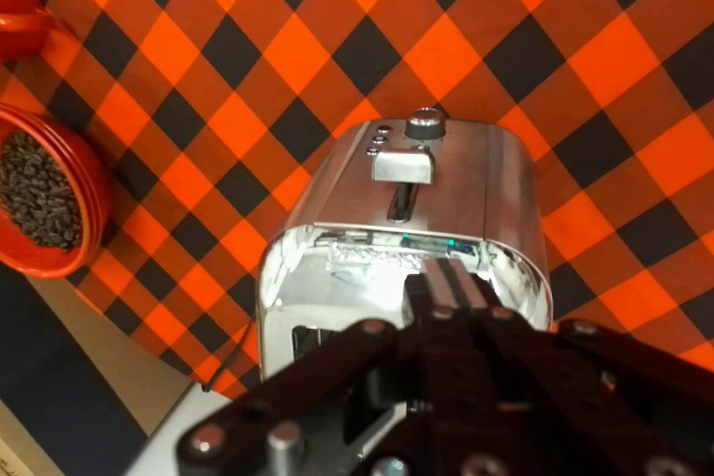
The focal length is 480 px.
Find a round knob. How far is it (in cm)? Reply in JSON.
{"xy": [426, 121], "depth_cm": 30.8}
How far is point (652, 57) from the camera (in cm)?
30.6
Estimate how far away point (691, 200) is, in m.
0.34
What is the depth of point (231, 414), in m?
0.09
